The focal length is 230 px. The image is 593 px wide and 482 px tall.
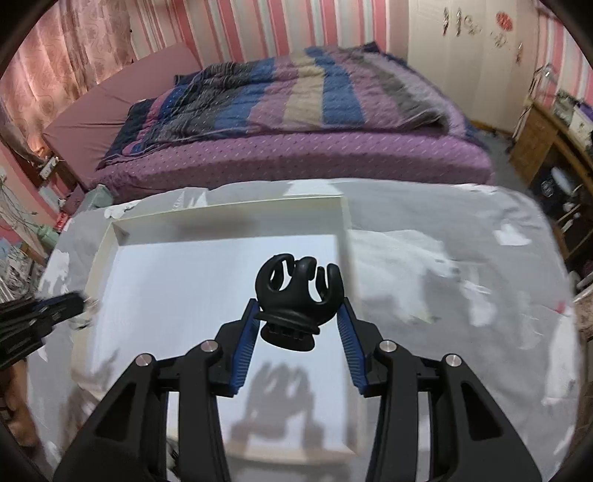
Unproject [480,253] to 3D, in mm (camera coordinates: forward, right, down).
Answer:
(203, 214, 12)

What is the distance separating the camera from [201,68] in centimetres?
194.7

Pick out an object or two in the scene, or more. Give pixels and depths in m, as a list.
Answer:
- shallow white tray [230, 208]: 0.240 m

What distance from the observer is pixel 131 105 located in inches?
46.32

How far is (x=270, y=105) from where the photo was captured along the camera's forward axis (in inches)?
35.56

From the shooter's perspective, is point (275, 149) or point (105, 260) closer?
point (105, 260)

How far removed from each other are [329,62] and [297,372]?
1.858 metres

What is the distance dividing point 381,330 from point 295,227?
0.137m

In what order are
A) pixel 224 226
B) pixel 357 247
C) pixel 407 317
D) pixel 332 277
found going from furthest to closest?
1. pixel 224 226
2. pixel 357 247
3. pixel 407 317
4. pixel 332 277

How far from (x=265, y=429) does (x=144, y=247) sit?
10.53 inches

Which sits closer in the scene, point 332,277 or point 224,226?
point 332,277

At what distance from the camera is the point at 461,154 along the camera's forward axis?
27.23 inches

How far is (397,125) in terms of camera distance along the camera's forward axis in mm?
734

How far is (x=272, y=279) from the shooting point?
0.393 feet

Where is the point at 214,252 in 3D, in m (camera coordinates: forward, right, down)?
(0.246, -0.094, 0.010)

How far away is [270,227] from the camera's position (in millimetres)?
248

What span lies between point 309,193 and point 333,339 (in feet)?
0.568

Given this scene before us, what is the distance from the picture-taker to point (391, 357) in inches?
2.55
